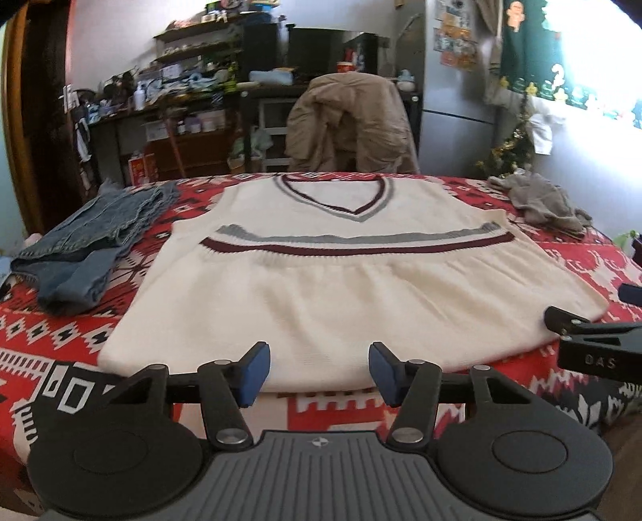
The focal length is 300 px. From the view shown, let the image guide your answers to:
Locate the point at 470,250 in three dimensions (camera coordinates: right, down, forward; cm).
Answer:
(15.6, -3.1, 28.3)

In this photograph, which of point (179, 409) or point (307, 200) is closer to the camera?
point (179, 409)

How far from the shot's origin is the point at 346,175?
0.559 m

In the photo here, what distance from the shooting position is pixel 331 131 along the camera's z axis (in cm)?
110.9

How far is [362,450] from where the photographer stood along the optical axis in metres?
0.056

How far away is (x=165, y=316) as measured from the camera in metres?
0.191

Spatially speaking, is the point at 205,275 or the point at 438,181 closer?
the point at 205,275

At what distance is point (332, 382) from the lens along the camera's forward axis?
0.525 feet

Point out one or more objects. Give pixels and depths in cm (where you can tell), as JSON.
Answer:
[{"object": "red patterned tablecloth", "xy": [56, 337]}, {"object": "folded blue denim jeans", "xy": [92, 245], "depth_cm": 25.3}]

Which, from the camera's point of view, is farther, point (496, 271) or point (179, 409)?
point (496, 271)

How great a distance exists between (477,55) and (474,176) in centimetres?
76.3

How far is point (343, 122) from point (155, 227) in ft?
3.168

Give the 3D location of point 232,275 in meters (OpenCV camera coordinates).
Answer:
(-0.072, -0.004, 0.235)

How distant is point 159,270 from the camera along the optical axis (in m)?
0.238

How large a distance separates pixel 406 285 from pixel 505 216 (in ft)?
0.774

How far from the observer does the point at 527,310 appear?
205 millimetres

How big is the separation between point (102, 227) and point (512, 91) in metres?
1.683

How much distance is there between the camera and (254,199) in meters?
0.399
